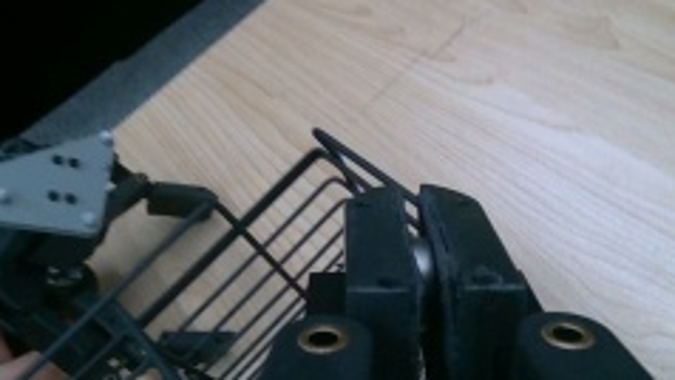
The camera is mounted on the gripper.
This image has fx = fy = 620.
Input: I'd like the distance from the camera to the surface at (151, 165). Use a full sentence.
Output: In this image, the depth of the surface at (151, 165) is roughly 43.6 cm.
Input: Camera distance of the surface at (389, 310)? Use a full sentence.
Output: The distance from the camera to the surface at (389, 310) is 7.8 cm.
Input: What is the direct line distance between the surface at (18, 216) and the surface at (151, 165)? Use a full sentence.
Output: Going straight from the surface at (18, 216) to the surface at (151, 165) covers 18.4 cm.
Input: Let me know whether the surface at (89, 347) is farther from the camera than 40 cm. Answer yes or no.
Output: No.
